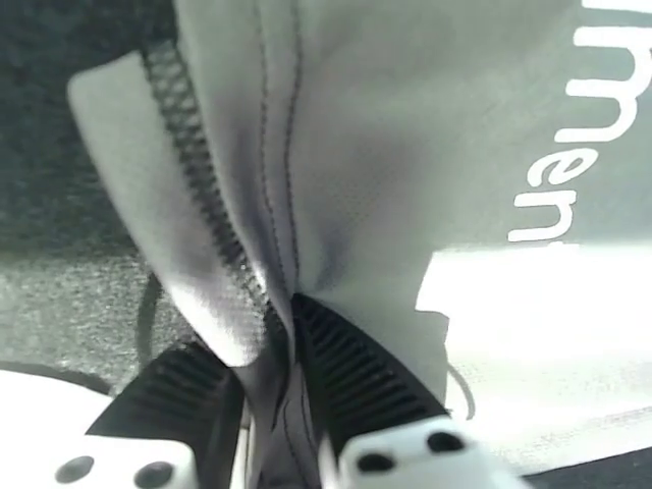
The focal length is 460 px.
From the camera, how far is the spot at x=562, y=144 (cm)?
The spot at x=562, y=144 sits about 9.1 cm away.
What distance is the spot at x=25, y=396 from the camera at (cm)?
Roughly 11.1 cm.
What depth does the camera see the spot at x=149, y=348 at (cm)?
That's 10.7 cm.
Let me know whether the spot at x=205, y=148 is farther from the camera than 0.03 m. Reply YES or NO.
YES
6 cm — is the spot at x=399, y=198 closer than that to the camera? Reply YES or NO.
NO
